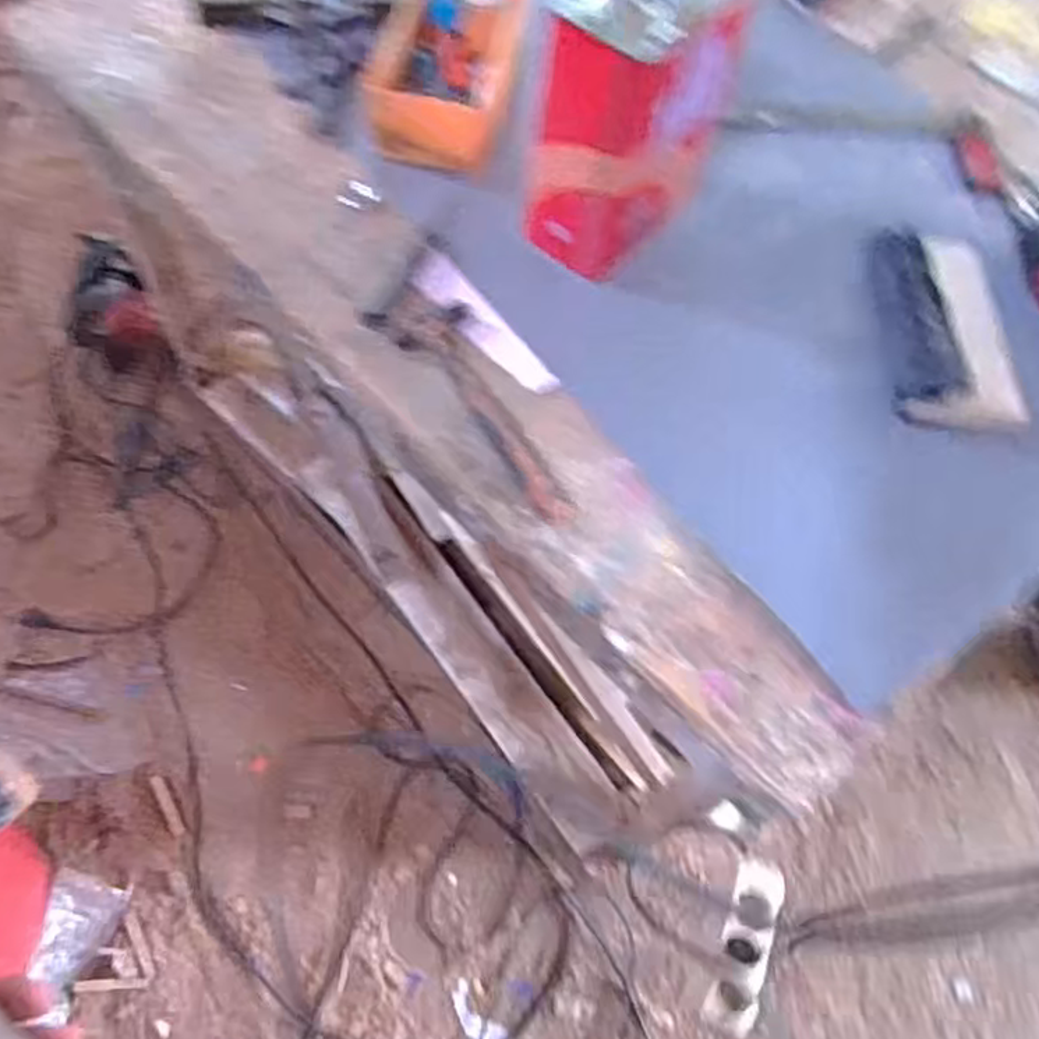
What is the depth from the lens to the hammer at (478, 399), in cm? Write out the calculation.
Edges: (414, 239), (553, 522)
True span across the line of sight ≈ 28.9 cm
Apparent span = √((553 − 414)² + (522 − 239)²) = 315 px
Focal length ≈ 900 px
Distance = focal length × true span / apparent span = 900 × 28.9 / 315 = 82.6 cm
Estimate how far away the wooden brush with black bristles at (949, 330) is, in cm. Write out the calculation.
Edges: (926, 235), (966, 431)
True span across the line of sight ≈ 18.8 cm
Apparent span = √((966 − 926)² + (431 − 235)²) = 200 px
Distance = focal length × true span / apparent span = 900 × 18.8 / 200 = 84.6 cm
